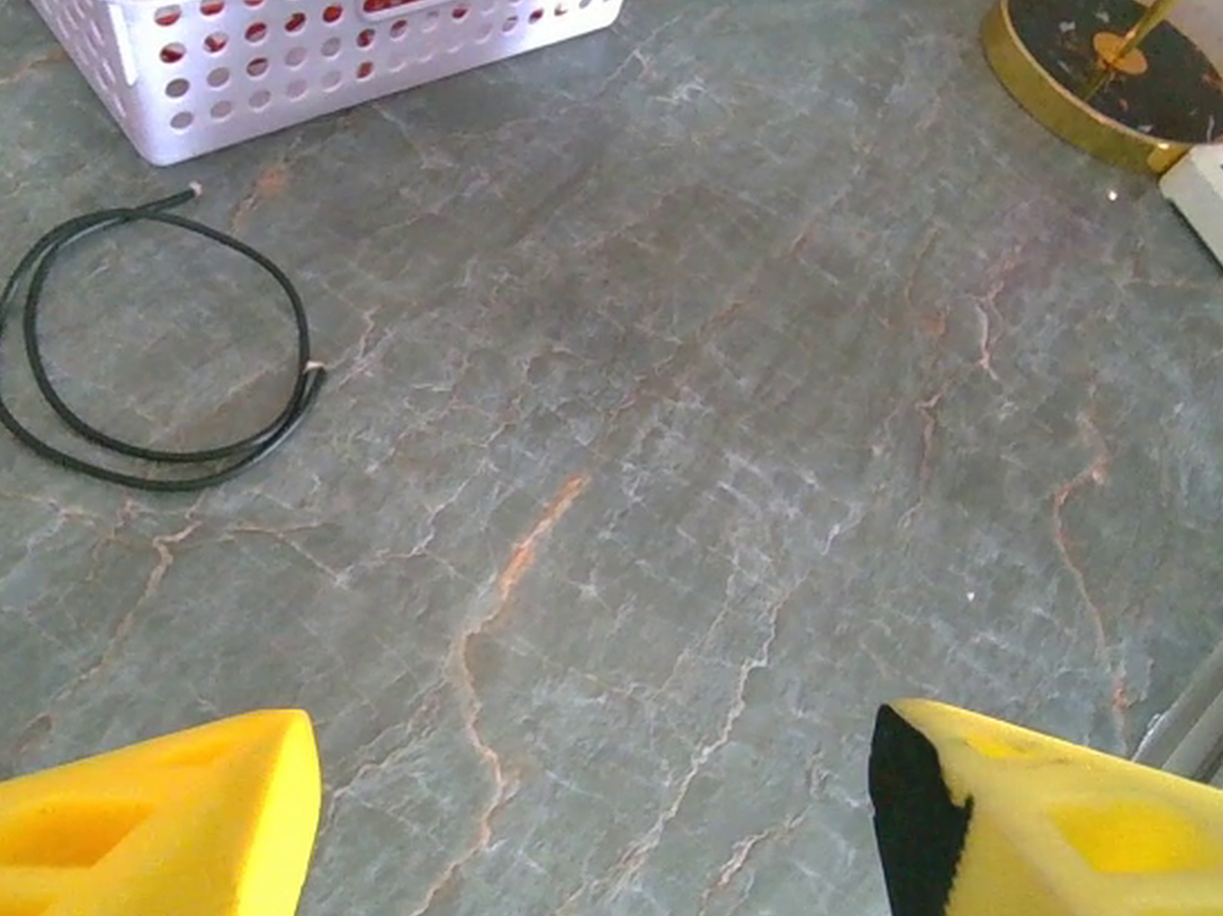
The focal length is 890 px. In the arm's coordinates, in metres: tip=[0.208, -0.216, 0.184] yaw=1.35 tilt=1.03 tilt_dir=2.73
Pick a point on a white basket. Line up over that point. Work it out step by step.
White basket: at (207, 61)
Going straight down, the gripper lands at: (412, 882)
Error right in the image ≈ -0.097 m
Error up in the image ≈ 0.242 m
Image right, in the arm's axes = (cos(yaw), sin(yaw)) = (cos(1.35), sin(1.35)) = (0.219, 0.976)
Image up, in the arm's axes = (-sin(yaw), cos(yaw)) = (-0.976, 0.219)
Move = error right × image right + error up × image up = -0.097 × (0.219, 0.976) + 0.242 × (-0.976, 0.219) = (-0.257, -0.042) m
New position = tip + move = (0.208, -0.216) + (-0.257, -0.042) = (-0.049, -0.258) m
Distance to move = √((-0.257)² + (-0.042)²) = 0.260 m
Lined up already (within 0.02 m)? 0.260 ≥ 0.02, so no
